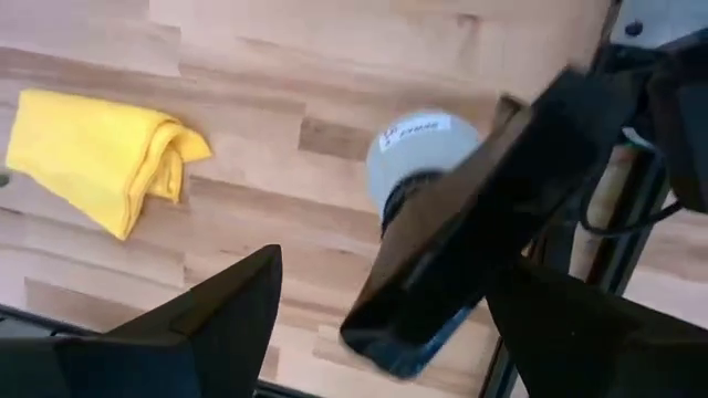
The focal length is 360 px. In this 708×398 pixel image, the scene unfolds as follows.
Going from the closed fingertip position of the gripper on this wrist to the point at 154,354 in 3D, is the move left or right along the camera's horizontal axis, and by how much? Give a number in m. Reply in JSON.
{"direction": "left", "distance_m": 0.036}

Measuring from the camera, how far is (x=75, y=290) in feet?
1.420

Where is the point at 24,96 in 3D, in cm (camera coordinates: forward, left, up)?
(35.3, 32.5, 10.3)

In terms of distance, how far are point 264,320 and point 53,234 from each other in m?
0.465

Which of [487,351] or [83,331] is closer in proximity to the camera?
[487,351]

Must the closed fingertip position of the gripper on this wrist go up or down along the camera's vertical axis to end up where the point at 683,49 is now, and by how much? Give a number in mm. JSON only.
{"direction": "up", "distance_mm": 91}

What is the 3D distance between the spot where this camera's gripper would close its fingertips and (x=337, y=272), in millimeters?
256

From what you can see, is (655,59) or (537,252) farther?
(537,252)

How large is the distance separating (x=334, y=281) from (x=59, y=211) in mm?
327

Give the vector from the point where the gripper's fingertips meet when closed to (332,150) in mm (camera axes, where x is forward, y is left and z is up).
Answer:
(217, 28, 63)

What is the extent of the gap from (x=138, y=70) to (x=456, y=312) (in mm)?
375

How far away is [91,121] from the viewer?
34.4 centimetres

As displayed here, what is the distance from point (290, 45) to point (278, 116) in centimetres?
6.1

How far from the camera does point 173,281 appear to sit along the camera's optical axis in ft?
1.318

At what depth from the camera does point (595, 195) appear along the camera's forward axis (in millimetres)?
292

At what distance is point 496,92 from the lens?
0.937 feet

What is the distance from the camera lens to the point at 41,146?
14.15 inches

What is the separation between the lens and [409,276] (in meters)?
0.084

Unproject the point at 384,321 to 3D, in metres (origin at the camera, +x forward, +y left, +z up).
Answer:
(0.087, -0.008, -0.029)

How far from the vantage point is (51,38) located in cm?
34.8

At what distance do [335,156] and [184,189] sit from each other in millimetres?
165

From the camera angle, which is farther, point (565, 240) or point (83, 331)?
point (83, 331)

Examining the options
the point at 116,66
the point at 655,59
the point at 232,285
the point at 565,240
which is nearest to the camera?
the point at 232,285

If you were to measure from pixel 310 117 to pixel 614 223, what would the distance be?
27.2cm

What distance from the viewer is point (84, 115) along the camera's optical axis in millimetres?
345

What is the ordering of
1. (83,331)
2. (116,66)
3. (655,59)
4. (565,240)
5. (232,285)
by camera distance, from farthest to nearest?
(83,331) → (116,66) → (565,240) → (655,59) → (232,285)

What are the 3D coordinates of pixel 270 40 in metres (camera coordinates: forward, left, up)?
(0.309, 0.070, 0.139)
